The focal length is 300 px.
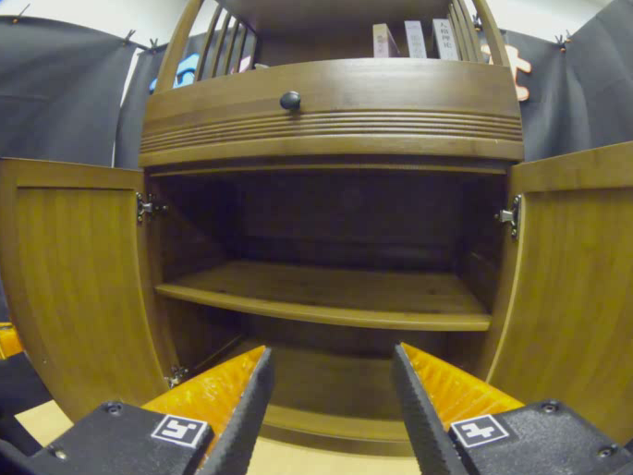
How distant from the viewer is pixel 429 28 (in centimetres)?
53.7

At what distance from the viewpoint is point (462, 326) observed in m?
0.342

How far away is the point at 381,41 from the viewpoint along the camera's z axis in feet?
1.774

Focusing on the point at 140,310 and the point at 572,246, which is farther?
the point at 140,310

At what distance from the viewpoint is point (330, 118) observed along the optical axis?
1.050 feet

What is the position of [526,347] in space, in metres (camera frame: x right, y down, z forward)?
(0.220, 0.134, 0.235)

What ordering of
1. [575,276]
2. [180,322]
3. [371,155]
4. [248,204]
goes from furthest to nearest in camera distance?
1. [248,204]
2. [180,322]
3. [371,155]
4. [575,276]

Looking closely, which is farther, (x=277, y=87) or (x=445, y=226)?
(x=445, y=226)

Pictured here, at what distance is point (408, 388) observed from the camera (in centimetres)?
10.7

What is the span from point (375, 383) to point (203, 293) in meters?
0.462

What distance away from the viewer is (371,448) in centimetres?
41.6

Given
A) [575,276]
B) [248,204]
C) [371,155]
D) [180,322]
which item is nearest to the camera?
[575,276]

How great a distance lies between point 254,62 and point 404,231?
69.8cm

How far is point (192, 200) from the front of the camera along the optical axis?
56.3 cm

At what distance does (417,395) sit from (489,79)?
0.381m

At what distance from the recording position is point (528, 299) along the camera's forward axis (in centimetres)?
24.8

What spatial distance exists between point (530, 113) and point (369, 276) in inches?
36.45

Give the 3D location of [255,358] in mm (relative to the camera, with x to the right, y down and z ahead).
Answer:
(-33, 72, 141)

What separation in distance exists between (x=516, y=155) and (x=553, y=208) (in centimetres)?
10.4

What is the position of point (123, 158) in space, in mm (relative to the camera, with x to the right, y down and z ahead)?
(-810, -368, 1003)

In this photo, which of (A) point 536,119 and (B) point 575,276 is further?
(A) point 536,119

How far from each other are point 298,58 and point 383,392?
1.003 meters

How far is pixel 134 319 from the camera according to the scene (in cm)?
39.5
